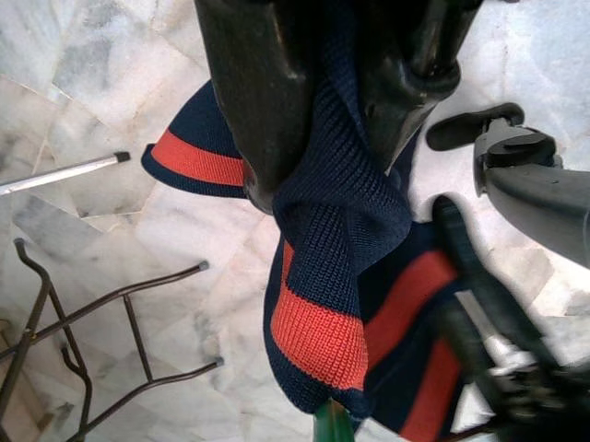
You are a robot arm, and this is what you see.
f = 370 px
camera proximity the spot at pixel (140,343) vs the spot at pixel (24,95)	spot at pixel (24,95)
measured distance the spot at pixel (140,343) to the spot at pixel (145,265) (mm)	225
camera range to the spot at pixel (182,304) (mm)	1133
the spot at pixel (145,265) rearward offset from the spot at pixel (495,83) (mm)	357
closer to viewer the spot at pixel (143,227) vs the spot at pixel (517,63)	spot at pixel (517,63)
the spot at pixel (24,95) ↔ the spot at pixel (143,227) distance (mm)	433
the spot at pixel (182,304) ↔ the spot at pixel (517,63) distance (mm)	1053
